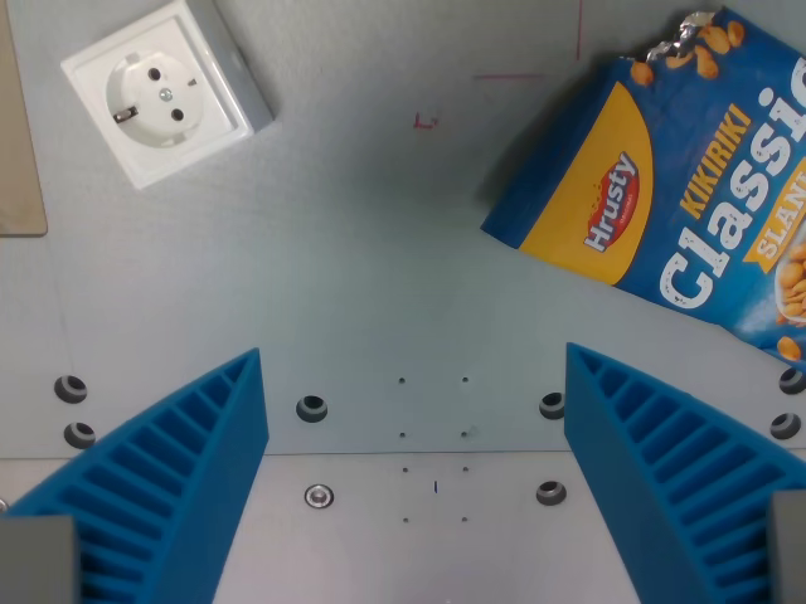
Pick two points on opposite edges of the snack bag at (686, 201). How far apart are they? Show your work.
Actual size ≈ 13.0 cm
Endpoints: (644, 298), (762, 31)
Apparent size = √((762 − 644)² + (298 − 31)²) = 292 px
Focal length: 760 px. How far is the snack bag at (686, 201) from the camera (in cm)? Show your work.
Depth = focal length × actual size ÷ apparent size = 760 × 13.0 ÷ 292 = 33.8 cm
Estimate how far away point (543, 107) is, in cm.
37.6
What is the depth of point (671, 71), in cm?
33.9
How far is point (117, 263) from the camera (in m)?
0.404
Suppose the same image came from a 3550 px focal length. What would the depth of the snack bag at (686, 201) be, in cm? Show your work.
Depth = focal length × actual size ÷ apparent size = 3550 × 13.0 ÷ 292 = 158.0 cm
